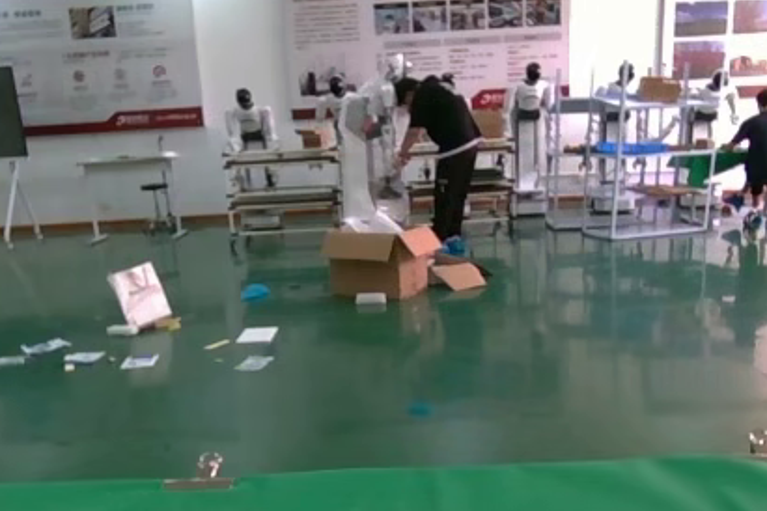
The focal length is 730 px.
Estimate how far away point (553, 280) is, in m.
5.003
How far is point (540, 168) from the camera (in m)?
6.660
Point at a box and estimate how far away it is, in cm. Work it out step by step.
Location: (366, 263)
Opposite edges: (331, 266), (426, 262)
Span in the image = √((426 - 331)² + (266 - 262)²) = 95 px
Actual span ≈ 60.7 cm
Depth = focal length · actual span / span in the image = 730 · 60.7 / 95 = 466.4 cm
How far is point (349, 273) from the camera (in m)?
4.593
